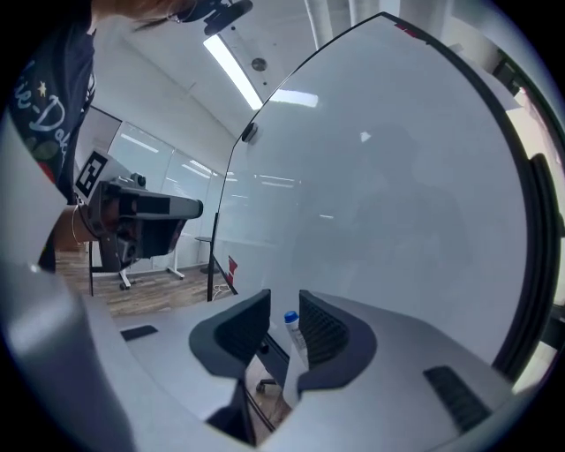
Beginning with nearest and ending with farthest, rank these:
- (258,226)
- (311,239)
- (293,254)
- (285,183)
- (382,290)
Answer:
(382,290) < (311,239) < (293,254) < (285,183) < (258,226)

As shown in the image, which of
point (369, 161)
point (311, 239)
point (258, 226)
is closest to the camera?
point (369, 161)

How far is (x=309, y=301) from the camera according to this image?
0.296ft

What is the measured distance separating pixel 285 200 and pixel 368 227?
0.578ft

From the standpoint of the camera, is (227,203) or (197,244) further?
(197,244)

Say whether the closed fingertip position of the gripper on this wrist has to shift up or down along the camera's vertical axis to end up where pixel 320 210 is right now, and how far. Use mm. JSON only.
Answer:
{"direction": "up", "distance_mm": 75}

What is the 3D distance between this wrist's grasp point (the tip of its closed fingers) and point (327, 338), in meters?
0.06

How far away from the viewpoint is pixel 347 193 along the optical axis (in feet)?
0.54

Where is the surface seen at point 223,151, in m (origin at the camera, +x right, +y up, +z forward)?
(-1.565, 1.910, 3.027)

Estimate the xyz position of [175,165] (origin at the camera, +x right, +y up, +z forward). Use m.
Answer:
(-2.243, 1.224, 2.155)

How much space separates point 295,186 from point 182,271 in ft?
9.85

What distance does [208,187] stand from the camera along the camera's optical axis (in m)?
2.90

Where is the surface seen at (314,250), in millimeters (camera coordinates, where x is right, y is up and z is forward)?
(46, -39, 196)

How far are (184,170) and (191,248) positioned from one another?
170.2cm

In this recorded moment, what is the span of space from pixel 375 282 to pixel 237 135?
13.510ft

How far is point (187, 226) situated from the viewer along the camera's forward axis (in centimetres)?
248.8

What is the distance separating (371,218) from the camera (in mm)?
135

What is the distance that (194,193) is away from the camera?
8.573 feet

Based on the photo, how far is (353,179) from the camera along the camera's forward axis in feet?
0.52

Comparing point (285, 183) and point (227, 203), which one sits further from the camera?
point (227, 203)

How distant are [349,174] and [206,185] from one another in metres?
3.41

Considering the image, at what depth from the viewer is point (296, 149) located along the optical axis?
0.27m

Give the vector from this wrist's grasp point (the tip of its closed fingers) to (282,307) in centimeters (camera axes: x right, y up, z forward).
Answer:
(0.3, -10.8, 12.7)

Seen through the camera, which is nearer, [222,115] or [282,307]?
[282,307]

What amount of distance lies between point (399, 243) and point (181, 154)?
11.395ft

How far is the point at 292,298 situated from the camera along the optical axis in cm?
21.5

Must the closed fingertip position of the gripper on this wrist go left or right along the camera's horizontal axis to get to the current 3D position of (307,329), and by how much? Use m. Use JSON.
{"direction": "right", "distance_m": 0.025}
